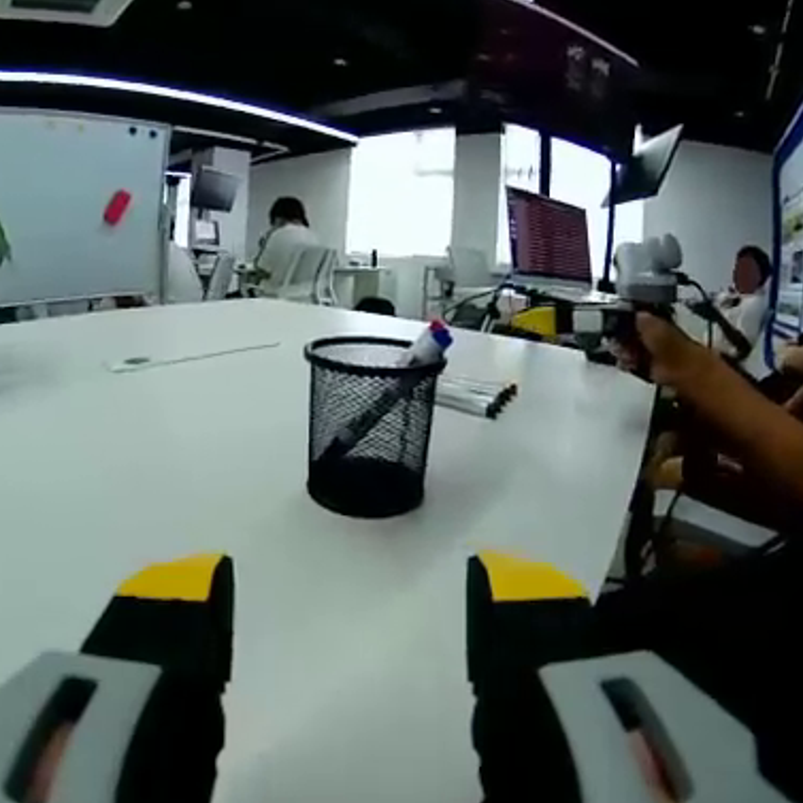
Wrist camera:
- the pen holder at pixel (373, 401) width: 7.3 centimeters
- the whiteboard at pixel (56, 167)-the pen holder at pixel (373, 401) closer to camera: the pen holder
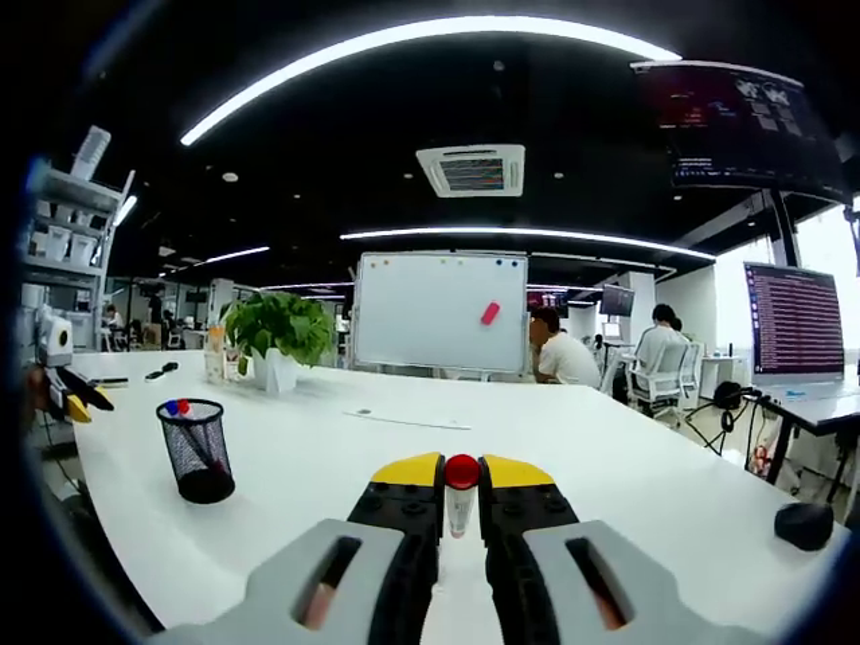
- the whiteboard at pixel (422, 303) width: 59.1 centimeters
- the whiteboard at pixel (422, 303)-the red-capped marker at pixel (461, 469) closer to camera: the red-capped marker
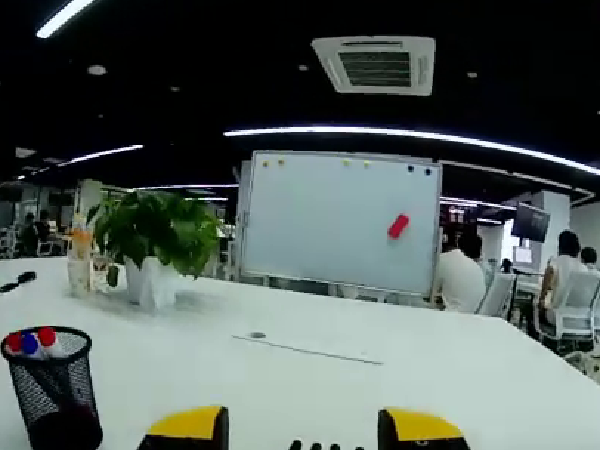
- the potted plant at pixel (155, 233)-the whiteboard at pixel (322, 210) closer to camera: the potted plant
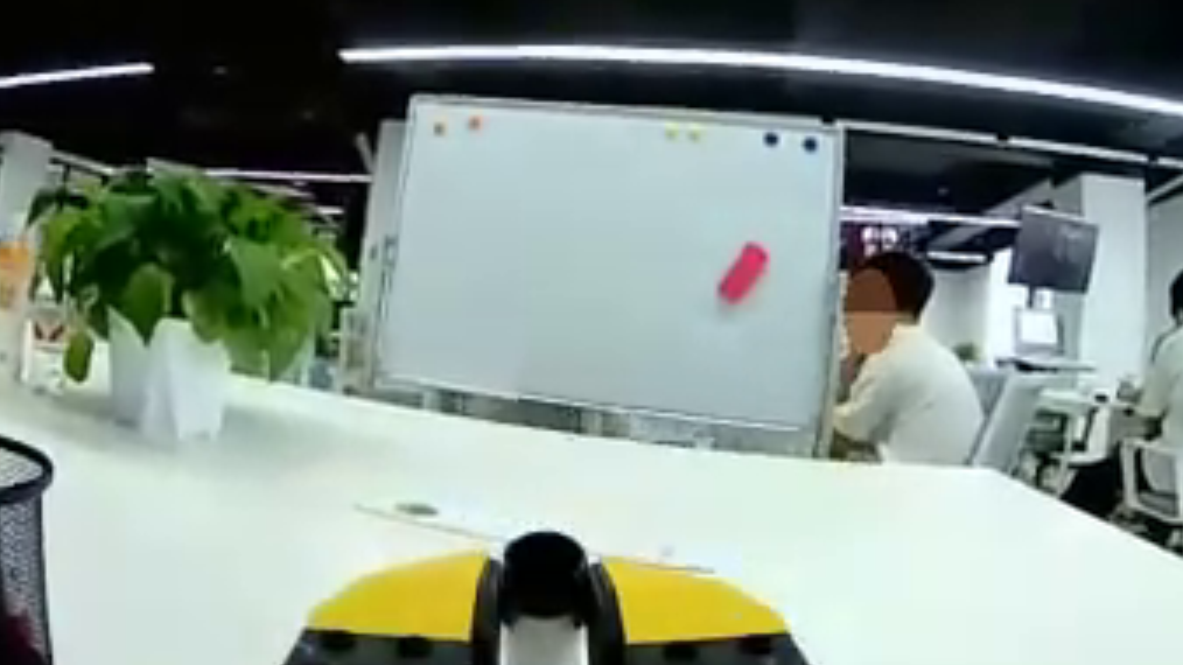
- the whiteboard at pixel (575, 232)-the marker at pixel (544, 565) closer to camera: the marker
